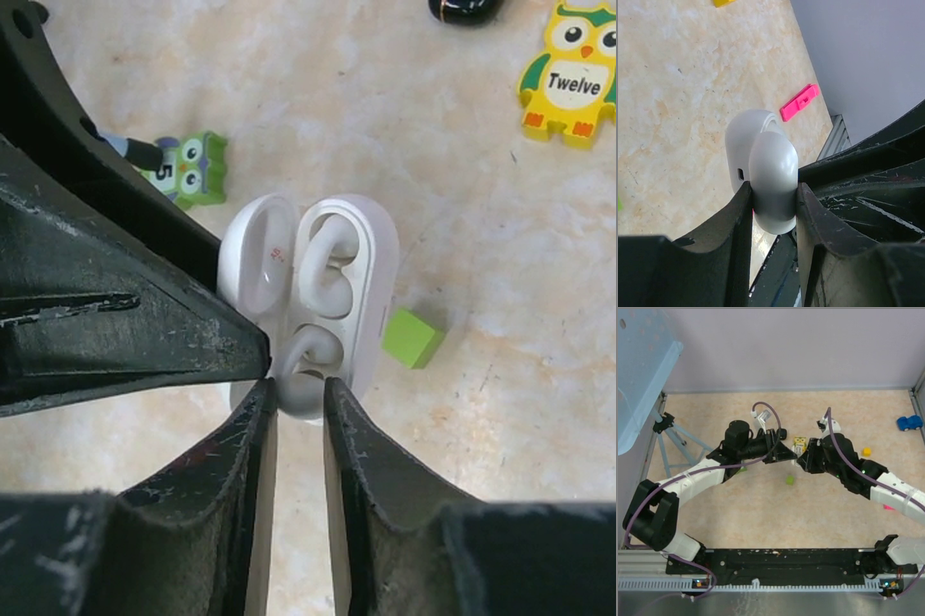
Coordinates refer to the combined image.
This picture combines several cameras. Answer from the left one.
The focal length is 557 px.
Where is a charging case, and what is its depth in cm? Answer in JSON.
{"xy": [354, 275], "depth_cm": 14.4}
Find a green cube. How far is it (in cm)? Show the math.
Location: (412, 336)
Edge pixels: (398, 360), (422, 319)
Size in the image = √((422 - 398)² + (360 - 319)²) = 48 px
True size ≈ 2.6 cm
Distance from the camera = focal length × true size / size in the image = 557 × 2.6 / 48 = 30.2 cm
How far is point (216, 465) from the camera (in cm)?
8.6
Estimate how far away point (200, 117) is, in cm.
41.6
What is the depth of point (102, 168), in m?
0.15
